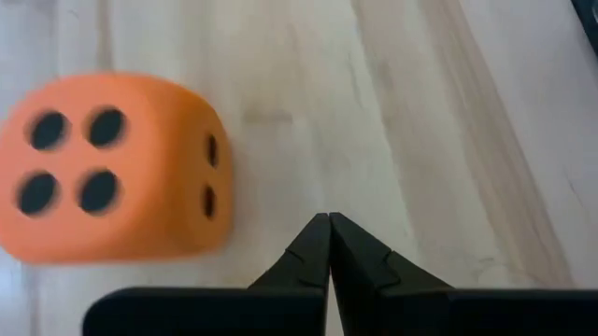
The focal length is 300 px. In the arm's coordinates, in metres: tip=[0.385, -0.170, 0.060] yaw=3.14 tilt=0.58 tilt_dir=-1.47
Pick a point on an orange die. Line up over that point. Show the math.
Orange die: pixel (117, 166)
Going straight down, the gripper lands at: (327, 230)
Error right in the image ≈ -0.077 m
Error up in the image ≈ 0.021 m
Image right, in the arm's axes = (cos(yaw), sin(yaw)) = (cos(3.14), sin(3.14)) = (-1.000, 0.002)
Image up, in the arm's axes = (-sin(yaw), cos(yaw)) = (-0.002, -1.000)
Move = error right · image right + error up · image up = -0.077 · (-1.000, 0.002) + 0.021 · (-0.002, -1.000) = (0.077, -0.021) m
Target = tip + move = (0.385, -0.170) + (0.077, -0.021) = (0.462, -0.191) m
Length of the move = √(0.077² + (-0.021)²) = 0.080 m
Lined up before the move (within 0.02 m)? 0.080 ≥ 0.02, so no
